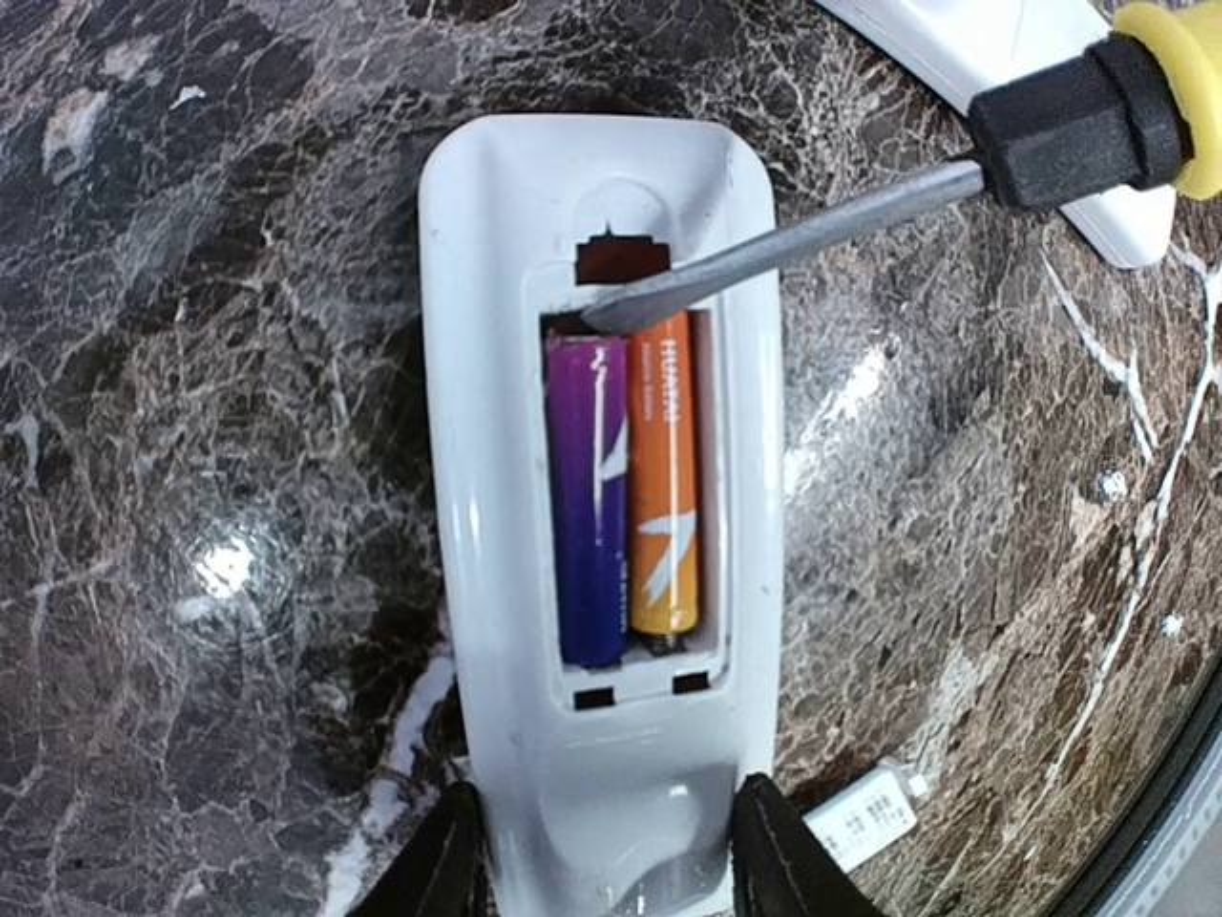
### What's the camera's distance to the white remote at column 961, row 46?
0.090 m

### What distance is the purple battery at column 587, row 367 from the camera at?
0.076 m

